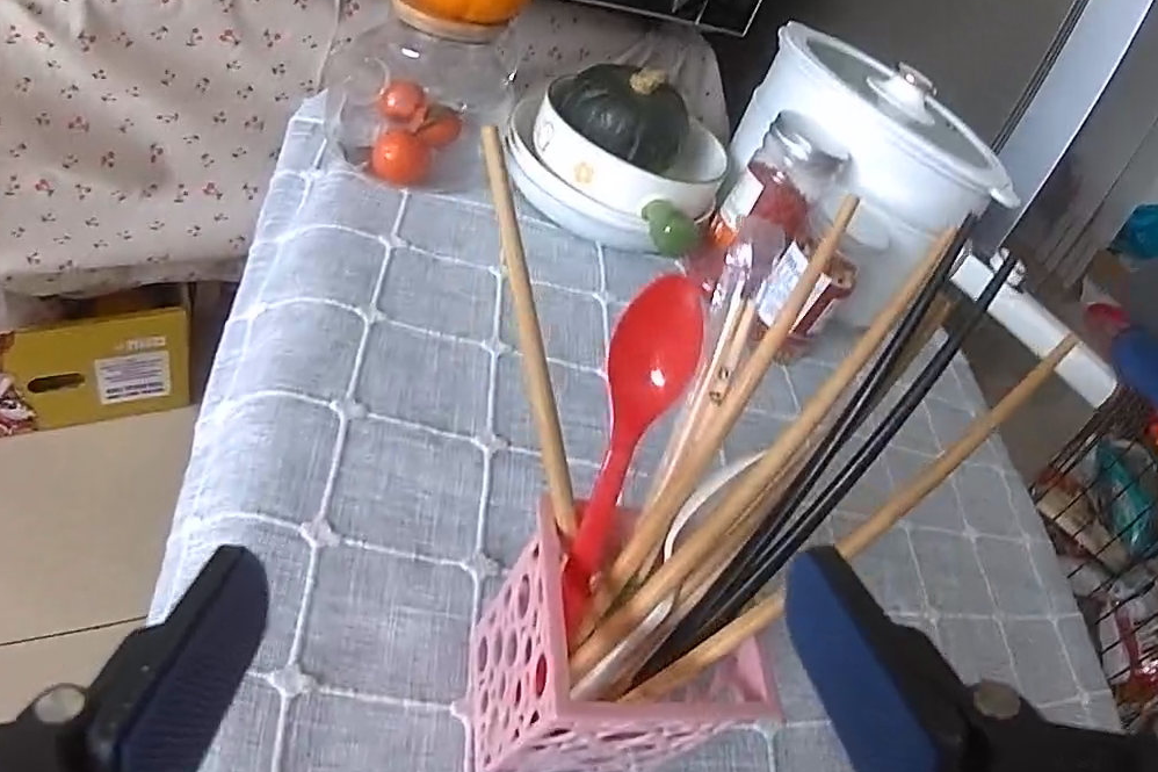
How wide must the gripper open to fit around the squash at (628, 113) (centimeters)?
9.5 centimeters.
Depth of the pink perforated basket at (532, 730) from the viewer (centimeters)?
19.4 centimeters.
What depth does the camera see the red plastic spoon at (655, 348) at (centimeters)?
20.7 centimeters.
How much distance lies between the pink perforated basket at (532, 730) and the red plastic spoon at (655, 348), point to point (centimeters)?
12.0 centimeters.
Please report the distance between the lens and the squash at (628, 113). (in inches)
18.7 inches.
